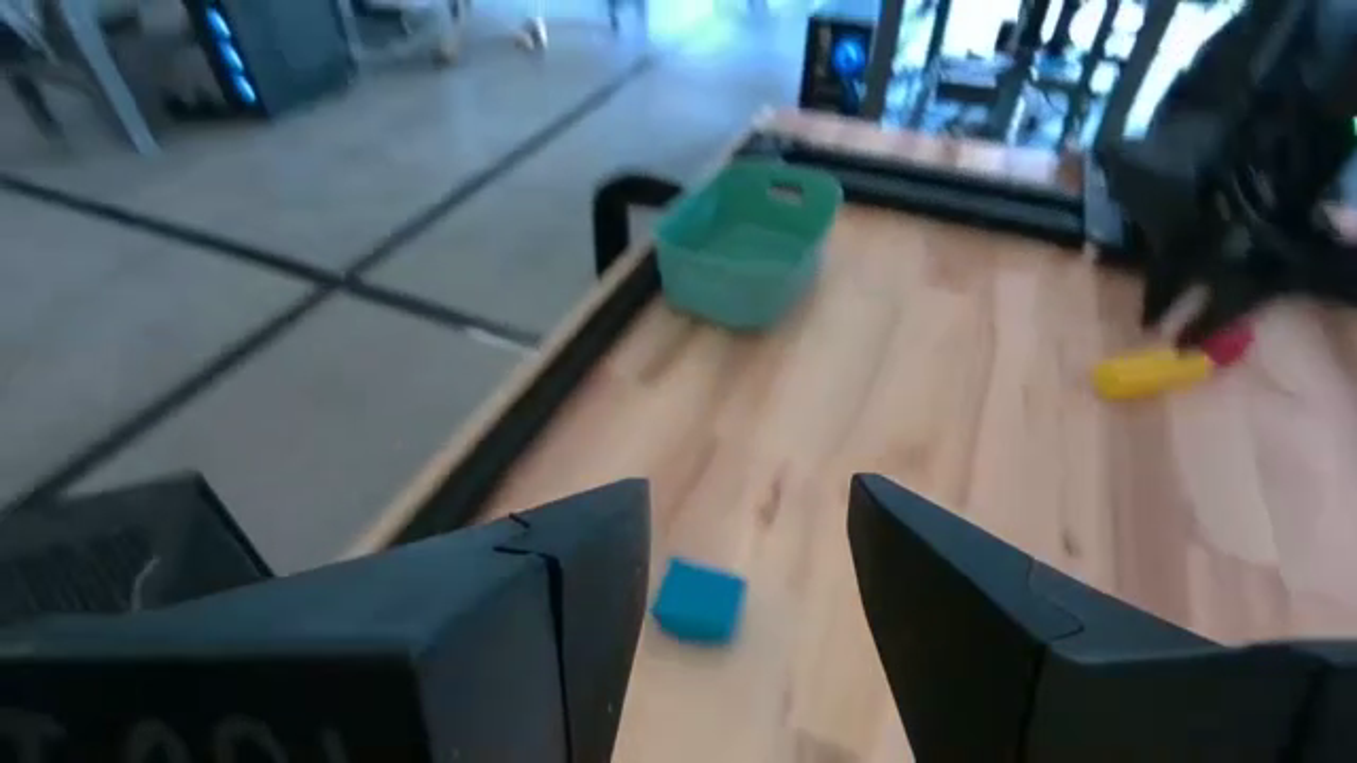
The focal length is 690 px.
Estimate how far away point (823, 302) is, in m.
0.53
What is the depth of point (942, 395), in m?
0.45
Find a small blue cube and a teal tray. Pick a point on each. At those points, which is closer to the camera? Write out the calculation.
Small blue cube: at (698, 600), depth: about 31.8 cm
Teal tray: at (743, 244), depth: about 57.3 cm
Depths: 31.8 < 57.3
Closer to the camera: small blue cube
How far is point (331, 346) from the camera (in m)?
1.85
